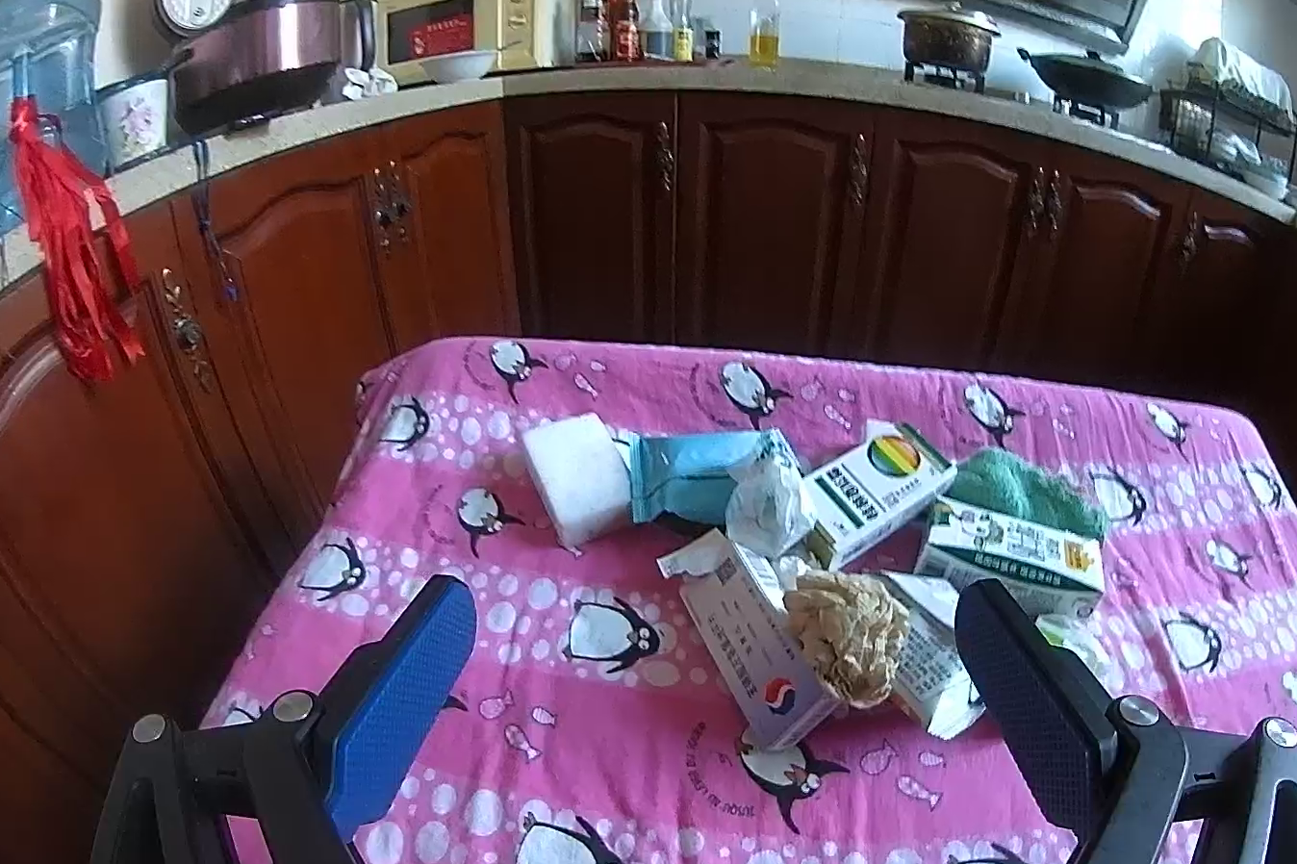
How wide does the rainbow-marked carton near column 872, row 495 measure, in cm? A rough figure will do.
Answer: 6 cm.
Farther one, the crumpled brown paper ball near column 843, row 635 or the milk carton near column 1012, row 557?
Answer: The milk carton.
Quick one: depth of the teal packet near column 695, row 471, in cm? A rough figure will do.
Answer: 36 cm.
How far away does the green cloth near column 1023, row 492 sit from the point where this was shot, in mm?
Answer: 351 mm.
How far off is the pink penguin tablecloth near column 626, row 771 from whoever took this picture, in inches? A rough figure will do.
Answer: 10 in.
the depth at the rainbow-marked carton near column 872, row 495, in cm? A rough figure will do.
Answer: 34 cm.
